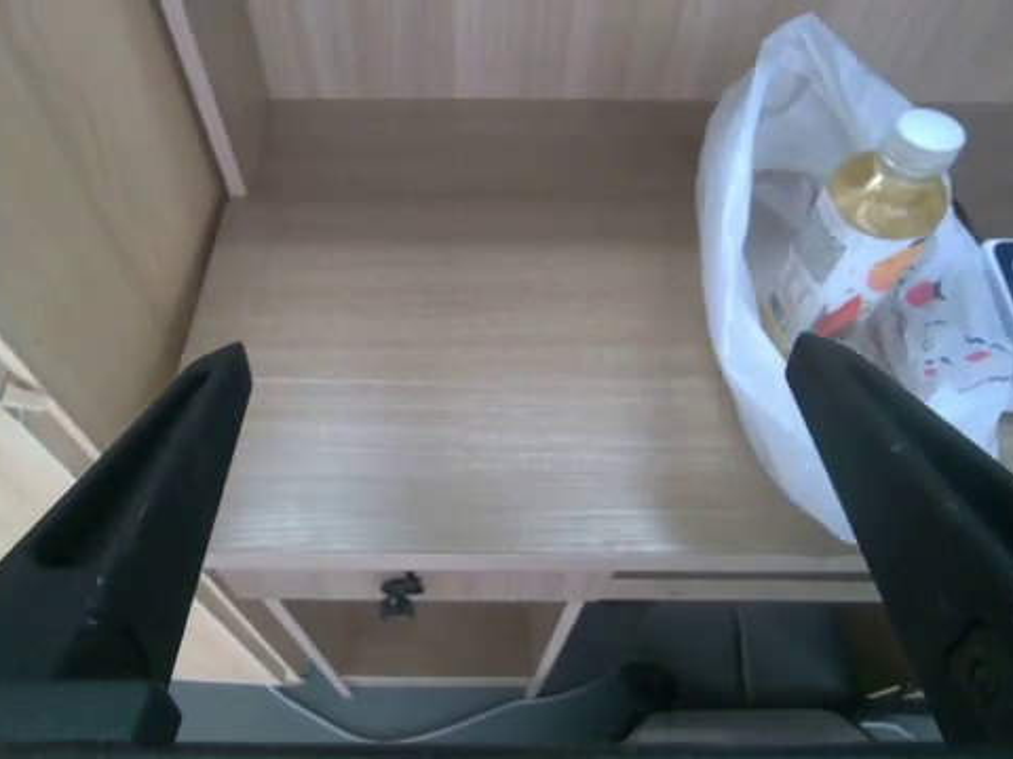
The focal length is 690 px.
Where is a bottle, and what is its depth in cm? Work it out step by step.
Pixel: (876, 213)
Endpoints: (821, 191), (905, 271)
Size in pixels = √((905 − 821)² + (271 − 191)²) = 116 px
Real size ≈ 7.3 cm
Distance = focal length × real size ÷ size in pixels = 690 × 7.3 ÷ 116 = 43.4 cm
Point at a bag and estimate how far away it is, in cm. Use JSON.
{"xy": [805, 112], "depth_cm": 52.3}
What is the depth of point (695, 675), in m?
1.053
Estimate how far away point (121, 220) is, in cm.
45.3
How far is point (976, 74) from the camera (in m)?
0.667
